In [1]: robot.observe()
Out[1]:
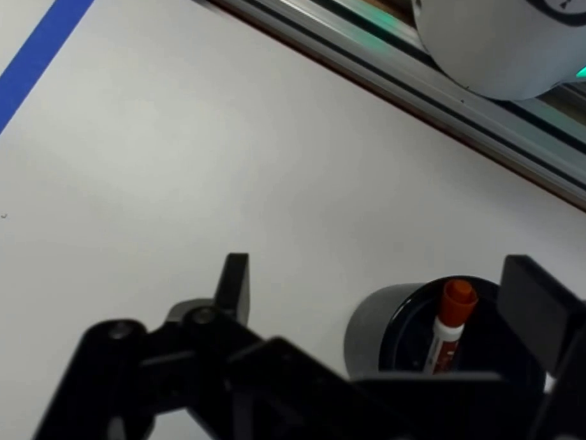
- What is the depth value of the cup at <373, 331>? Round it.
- 11 in
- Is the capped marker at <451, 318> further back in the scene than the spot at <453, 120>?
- no
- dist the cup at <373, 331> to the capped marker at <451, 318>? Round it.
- 2 in
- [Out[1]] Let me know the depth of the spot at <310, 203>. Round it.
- 14 in
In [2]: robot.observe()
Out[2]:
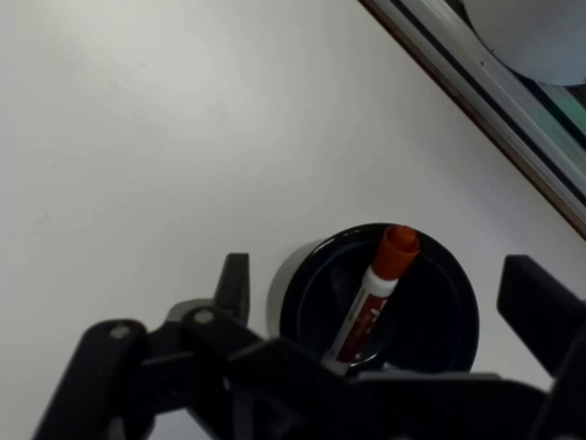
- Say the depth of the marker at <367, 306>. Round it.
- 10 in
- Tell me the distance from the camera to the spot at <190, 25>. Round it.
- 13 in
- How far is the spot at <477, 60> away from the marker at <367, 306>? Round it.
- 7 in
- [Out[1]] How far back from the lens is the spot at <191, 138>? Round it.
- 14 in
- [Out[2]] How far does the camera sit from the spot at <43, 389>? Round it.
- 11 in
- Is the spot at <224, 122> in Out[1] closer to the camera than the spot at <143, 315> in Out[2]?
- no
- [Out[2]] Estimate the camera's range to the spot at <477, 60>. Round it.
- 13 in
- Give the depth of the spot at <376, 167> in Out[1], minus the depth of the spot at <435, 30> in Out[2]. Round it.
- 2 in
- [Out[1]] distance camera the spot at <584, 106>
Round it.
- 15 in
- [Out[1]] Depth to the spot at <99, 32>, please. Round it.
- 14 in
